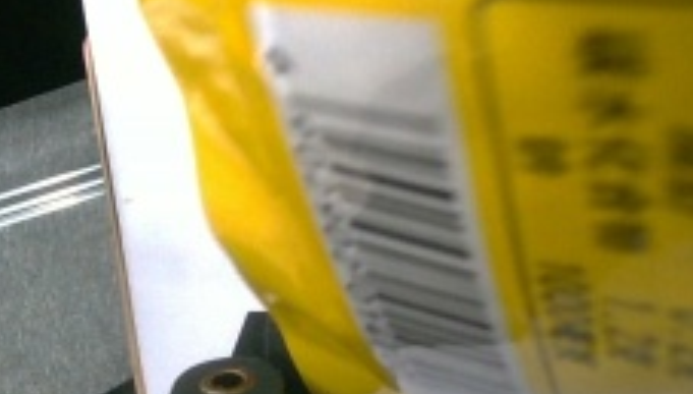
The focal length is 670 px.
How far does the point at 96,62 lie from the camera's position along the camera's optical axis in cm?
29.0

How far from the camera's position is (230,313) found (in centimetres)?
19.7

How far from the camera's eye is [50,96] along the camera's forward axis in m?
1.352

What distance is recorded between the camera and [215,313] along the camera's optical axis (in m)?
0.198

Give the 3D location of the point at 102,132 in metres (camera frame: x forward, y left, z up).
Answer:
(0.262, 0.093, 0.024)

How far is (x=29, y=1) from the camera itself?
1016 mm

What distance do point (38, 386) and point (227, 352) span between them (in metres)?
0.877

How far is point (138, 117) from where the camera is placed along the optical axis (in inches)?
10.32

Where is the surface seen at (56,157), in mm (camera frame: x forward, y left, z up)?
(1242, 527, 70)

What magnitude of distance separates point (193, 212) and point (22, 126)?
1.228 meters

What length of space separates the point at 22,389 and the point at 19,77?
0.508 m

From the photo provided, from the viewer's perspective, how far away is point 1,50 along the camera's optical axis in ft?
3.538

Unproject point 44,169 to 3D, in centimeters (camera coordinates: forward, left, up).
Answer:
(122.6, 54.3, 4.8)

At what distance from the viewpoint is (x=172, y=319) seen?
199 mm

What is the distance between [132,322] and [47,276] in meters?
0.956

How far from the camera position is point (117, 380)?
92.6cm

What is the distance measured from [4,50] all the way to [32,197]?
25.4cm
